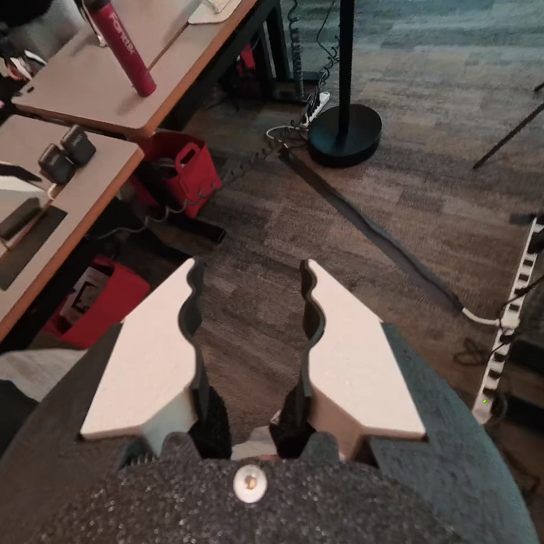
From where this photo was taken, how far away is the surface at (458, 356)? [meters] about 1.028m
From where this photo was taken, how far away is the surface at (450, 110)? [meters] about 1.558m
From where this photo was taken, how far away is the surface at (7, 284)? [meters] about 0.677m
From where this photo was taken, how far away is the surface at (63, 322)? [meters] about 1.286m
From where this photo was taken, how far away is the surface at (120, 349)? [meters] about 0.078m
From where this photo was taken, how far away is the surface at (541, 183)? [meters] about 1.273m
